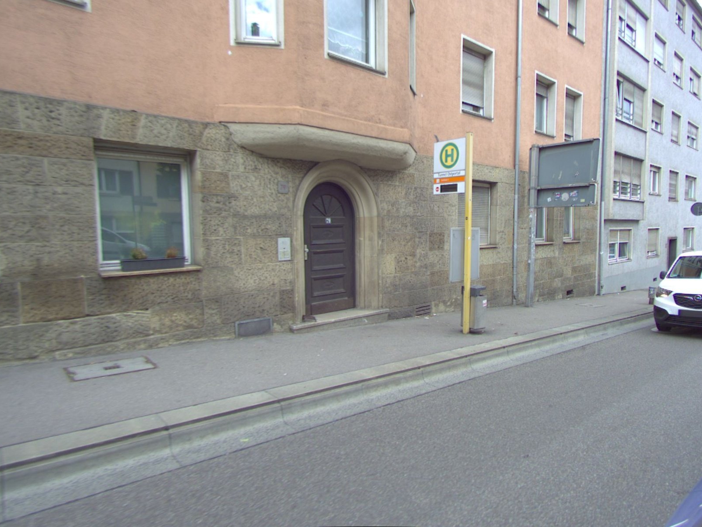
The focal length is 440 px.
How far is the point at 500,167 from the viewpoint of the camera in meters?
10.6

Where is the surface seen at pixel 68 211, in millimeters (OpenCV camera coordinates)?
(-3189, -562, 5051)

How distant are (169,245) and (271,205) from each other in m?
1.53

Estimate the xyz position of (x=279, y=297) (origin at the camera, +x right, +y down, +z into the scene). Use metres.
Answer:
(-1.10, 0.50, 6.81)

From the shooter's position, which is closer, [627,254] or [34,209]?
[34,209]

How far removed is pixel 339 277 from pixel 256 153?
2.67 meters

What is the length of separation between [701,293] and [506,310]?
3.79m

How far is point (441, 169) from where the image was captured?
7747 mm

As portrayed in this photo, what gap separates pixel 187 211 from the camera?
6.19m

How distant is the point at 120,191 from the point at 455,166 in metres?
5.14

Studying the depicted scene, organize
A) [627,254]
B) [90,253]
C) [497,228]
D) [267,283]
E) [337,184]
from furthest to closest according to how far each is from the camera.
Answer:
[627,254], [497,228], [337,184], [267,283], [90,253]

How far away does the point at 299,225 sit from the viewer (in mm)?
6970

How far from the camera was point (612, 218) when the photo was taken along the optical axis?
1547cm

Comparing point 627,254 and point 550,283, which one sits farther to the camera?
point 627,254

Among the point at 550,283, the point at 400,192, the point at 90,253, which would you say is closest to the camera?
the point at 90,253

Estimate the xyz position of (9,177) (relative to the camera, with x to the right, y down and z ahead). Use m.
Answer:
(-3.57, -0.87, 4.71)

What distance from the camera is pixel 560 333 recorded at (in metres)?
7.83

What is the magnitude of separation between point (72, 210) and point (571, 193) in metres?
10.1

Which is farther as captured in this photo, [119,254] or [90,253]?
[119,254]

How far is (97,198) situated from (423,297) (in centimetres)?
596

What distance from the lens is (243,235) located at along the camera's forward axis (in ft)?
20.9

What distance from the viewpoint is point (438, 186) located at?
780cm

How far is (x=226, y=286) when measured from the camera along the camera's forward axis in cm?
629
